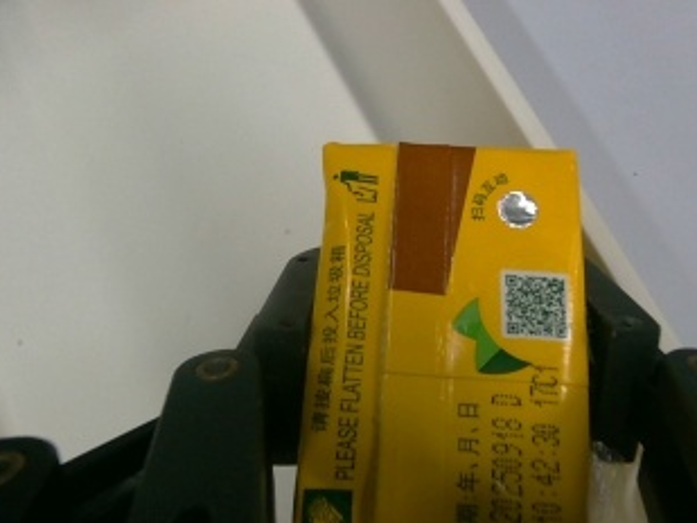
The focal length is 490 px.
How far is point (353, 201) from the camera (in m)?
0.083
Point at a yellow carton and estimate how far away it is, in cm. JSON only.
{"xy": [443, 456], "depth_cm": 7.1}
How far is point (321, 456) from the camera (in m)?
0.072
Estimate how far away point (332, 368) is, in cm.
7.6
